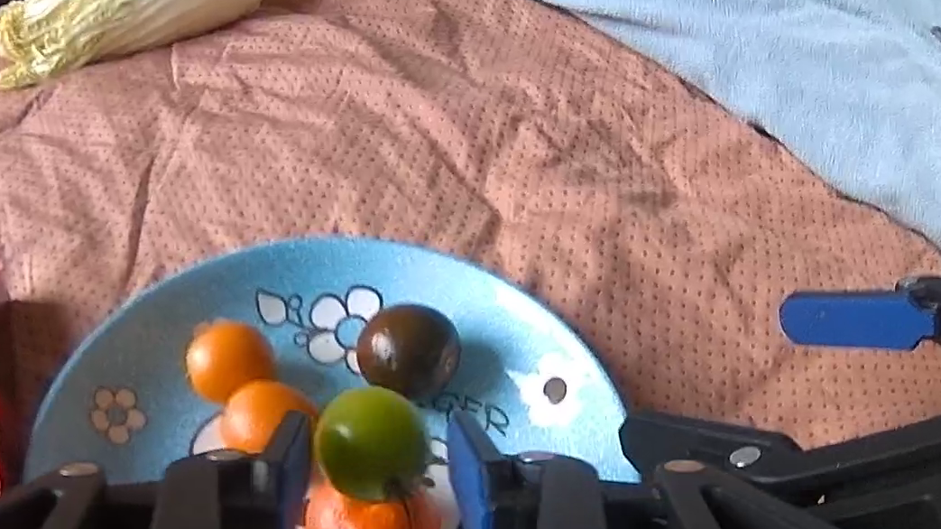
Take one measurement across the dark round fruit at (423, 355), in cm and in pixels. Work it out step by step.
Real size ≈ 3.7 cm
Edges: (361, 330), (457, 369)
Size in pixels = √((457 - 361)² + (369 - 330)²) = 104 px
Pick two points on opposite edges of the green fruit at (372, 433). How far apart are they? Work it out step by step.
Real size ≈ 2.6 cm
Edges: (372, 386), (372, 503)
Size in pixels = 503 - 386 = 117 px
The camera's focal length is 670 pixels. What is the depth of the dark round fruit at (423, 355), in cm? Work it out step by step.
Distance = focal length × real size / size in pixels = 670 × 3.7 / 104 = 23.8 cm
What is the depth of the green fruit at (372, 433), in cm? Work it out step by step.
Distance = focal length × real size / size in pixels = 670 × 2.6 / 117 = 14.9 cm
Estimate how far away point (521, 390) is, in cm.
24.7
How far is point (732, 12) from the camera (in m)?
0.365
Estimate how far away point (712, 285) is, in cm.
27.4
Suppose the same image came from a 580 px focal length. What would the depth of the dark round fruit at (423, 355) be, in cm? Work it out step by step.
Distance = focal length × real size / size in pixels = 580 × 3.7 / 104 = 20.6 cm
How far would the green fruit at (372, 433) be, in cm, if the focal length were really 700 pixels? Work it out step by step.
Distance = focal length × real size / size in pixels = 700 × 2.6 / 117 = 15.6 cm
